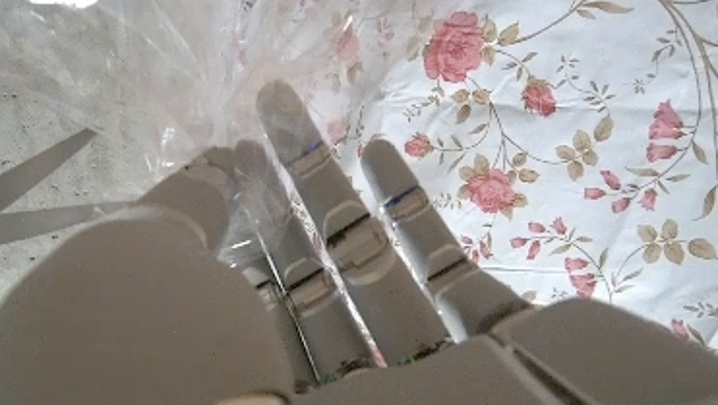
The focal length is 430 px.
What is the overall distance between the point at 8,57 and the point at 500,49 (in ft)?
2.52

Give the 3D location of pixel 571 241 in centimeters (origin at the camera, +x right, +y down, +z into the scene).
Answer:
(26.3, 5.0, 59.5)

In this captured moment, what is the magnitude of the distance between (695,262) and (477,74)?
312 mm

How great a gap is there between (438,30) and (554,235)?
0.29m

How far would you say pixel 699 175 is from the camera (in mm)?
507

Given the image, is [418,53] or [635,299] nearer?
[635,299]

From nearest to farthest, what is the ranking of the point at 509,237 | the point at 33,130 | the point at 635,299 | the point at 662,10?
the point at 662,10 → the point at 635,299 → the point at 509,237 → the point at 33,130

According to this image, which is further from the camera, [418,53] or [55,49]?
[55,49]

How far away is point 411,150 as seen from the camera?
696 mm

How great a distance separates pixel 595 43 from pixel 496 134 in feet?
0.44

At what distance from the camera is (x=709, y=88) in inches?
19.23

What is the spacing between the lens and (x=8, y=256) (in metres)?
0.73

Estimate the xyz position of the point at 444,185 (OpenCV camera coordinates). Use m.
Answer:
(0.120, -0.020, 0.674)

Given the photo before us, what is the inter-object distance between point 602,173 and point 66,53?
0.85 meters

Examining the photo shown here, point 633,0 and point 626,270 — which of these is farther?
point 626,270

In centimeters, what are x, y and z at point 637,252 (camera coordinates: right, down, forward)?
(31.7, 5.9, 55.5)

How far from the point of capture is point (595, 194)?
0.57 meters

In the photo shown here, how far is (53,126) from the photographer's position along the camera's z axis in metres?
0.76

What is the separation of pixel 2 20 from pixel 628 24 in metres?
0.87

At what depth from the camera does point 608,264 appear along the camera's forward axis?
0.58 meters

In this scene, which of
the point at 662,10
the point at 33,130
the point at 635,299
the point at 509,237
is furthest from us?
the point at 33,130

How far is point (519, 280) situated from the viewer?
0.64 metres

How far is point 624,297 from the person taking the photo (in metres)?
0.57
